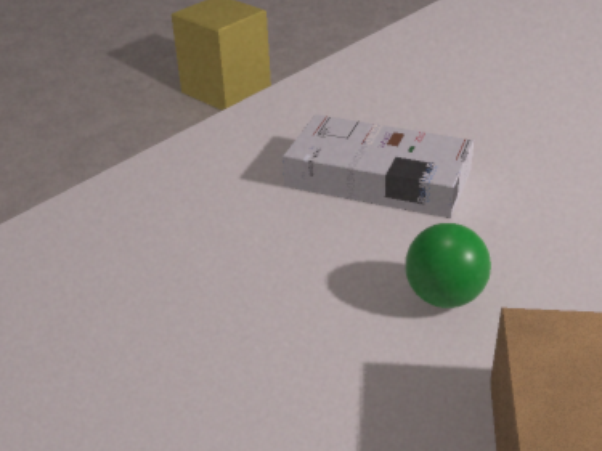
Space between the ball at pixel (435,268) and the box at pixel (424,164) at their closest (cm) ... 6 centimetres
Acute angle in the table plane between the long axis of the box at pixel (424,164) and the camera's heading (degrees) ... 67°
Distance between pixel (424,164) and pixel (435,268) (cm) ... 15 centimetres
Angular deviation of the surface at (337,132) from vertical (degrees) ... 90°
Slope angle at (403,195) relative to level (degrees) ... 90°
